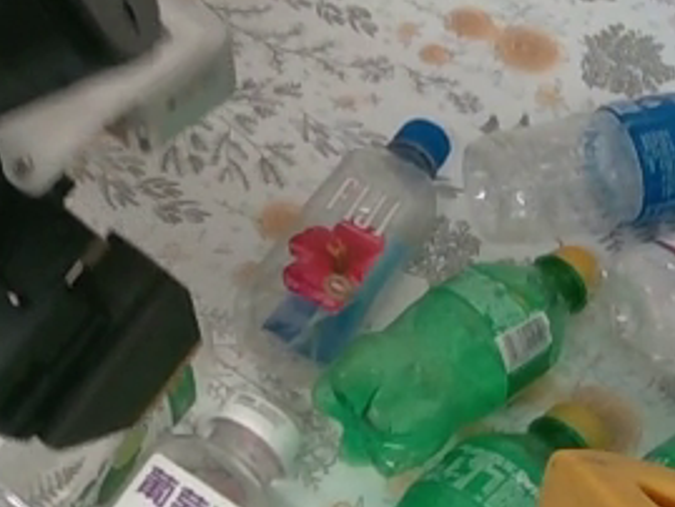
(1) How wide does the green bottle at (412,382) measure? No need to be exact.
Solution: 6cm.
